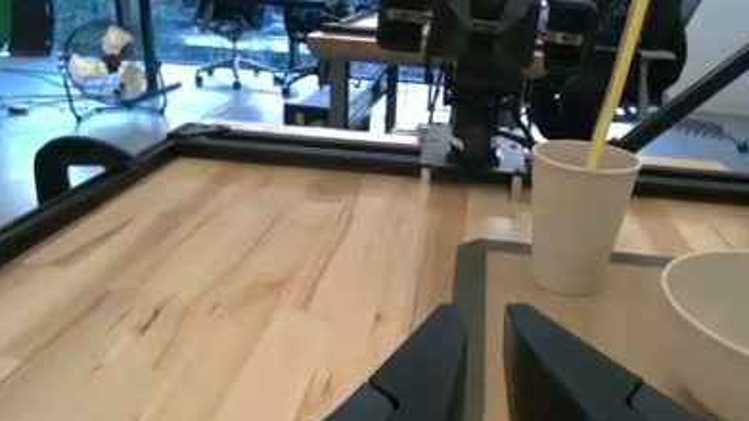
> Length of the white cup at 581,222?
~129 mm.
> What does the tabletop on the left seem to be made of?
Wood
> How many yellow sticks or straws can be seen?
Just one.
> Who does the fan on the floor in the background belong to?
I can't tell from the photo who owns the fan.
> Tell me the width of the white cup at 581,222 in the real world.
~71 mm.
